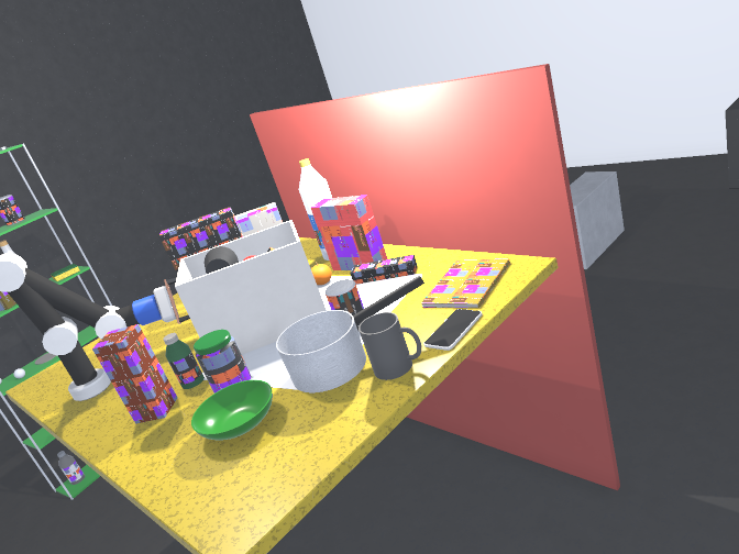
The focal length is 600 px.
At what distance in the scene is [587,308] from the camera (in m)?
1.557

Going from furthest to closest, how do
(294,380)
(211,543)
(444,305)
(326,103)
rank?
(326,103) → (444,305) → (294,380) → (211,543)

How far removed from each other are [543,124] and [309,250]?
3.026ft

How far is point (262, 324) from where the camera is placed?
1.466 meters

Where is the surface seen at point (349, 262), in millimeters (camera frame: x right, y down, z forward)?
(-58, -43, 1742)

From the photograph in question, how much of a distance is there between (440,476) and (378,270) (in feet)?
2.921

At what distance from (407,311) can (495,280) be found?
0.221 m

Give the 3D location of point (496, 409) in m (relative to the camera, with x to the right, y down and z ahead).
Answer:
(0.431, 0.450, 2.022)

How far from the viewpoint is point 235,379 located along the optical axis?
1.311 metres

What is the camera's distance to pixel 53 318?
1455 millimetres

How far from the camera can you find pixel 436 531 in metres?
1.891

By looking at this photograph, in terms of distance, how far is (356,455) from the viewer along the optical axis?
1.035 m

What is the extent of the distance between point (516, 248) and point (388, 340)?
2.038 ft

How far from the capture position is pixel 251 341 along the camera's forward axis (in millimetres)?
1475

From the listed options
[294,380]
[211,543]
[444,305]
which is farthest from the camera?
[444,305]

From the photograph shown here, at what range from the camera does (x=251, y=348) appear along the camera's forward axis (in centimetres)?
148.2

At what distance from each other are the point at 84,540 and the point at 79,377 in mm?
1239

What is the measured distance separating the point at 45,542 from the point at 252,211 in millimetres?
1684

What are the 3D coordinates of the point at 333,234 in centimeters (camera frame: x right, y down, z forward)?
(-10.1, -12.1, 172.0)

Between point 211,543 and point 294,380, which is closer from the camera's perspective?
point 211,543

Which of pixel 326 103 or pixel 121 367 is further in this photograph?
pixel 326 103

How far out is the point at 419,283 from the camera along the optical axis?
4.174 feet
